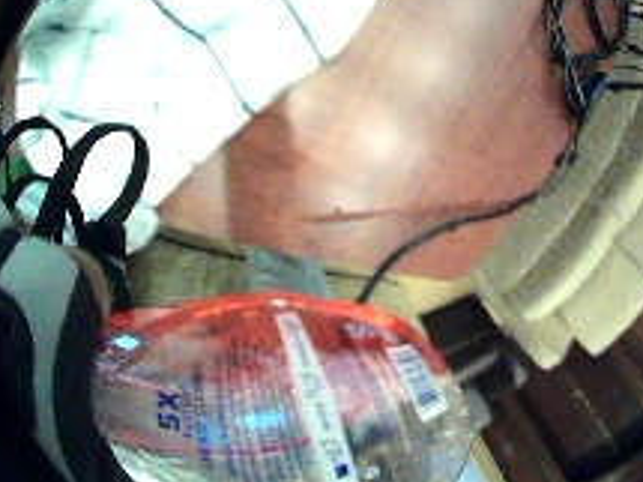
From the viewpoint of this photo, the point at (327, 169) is 202 millimetres away.
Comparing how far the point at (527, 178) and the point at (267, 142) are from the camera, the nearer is the point at (267, 142).
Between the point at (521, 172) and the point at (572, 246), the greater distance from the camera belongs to the point at (572, 246).
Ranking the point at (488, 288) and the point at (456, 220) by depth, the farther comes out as the point at (488, 288).
